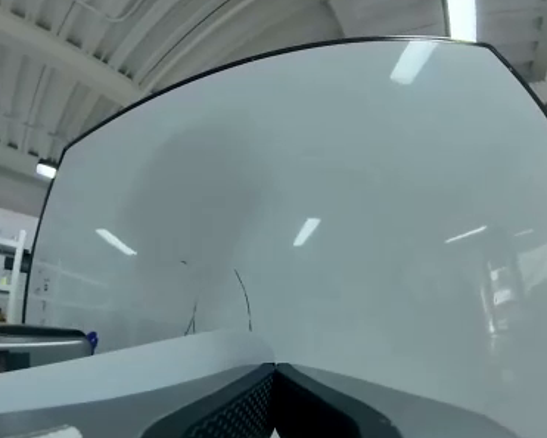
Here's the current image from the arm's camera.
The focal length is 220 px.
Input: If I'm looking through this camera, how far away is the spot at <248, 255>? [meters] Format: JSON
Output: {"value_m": 0.261}
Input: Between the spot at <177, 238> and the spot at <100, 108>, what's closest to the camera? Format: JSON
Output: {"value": "spot at <177, 238>"}
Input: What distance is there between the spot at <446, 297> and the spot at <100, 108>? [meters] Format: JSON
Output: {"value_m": 2.495}
